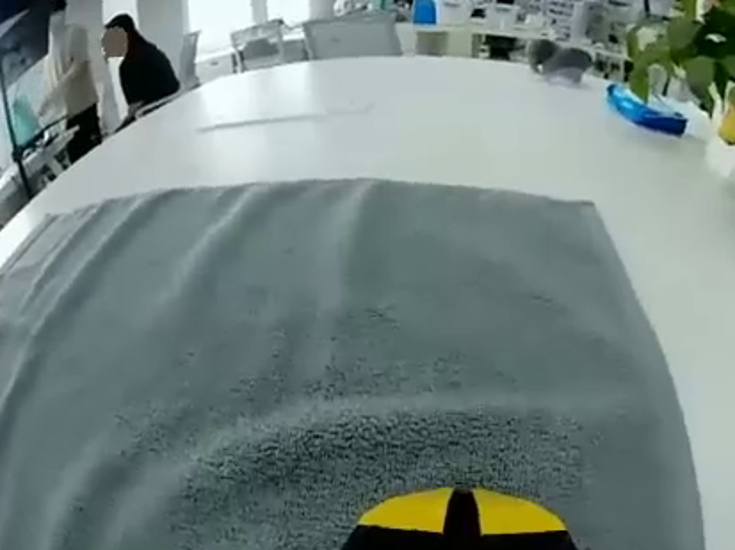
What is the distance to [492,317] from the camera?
14.3cm

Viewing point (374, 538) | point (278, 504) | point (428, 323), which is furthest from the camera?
point (428, 323)

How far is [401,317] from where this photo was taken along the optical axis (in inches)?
5.86

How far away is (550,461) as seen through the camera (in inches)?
3.80

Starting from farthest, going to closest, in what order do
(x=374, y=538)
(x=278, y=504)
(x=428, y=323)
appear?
1. (x=428, y=323)
2. (x=278, y=504)
3. (x=374, y=538)

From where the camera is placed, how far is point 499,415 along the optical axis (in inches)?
4.36

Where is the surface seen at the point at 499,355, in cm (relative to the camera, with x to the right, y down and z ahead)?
(4.8, 2.9, 12.9)

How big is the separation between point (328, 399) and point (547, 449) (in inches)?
2.93

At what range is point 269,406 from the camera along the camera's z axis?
0.404 ft

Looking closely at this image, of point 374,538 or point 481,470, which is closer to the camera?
point 374,538

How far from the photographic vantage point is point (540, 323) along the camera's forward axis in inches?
5.42

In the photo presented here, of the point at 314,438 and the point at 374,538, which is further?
the point at 314,438

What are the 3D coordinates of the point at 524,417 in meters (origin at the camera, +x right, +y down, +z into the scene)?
(0.050, 0.047, 0.109)

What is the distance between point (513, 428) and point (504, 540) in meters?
0.047

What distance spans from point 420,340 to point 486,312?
3.0 cm

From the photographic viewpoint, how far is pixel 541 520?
0.227ft

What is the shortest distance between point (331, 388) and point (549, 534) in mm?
84

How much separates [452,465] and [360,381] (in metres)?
0.043

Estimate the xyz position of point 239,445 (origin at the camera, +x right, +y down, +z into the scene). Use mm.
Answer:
(-45, 55, 112)

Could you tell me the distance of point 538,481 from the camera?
9.3 cm

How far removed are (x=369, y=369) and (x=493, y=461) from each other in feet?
0.178

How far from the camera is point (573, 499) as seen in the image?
0.087 metres

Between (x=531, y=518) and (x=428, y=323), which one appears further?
(x=428, y=323)
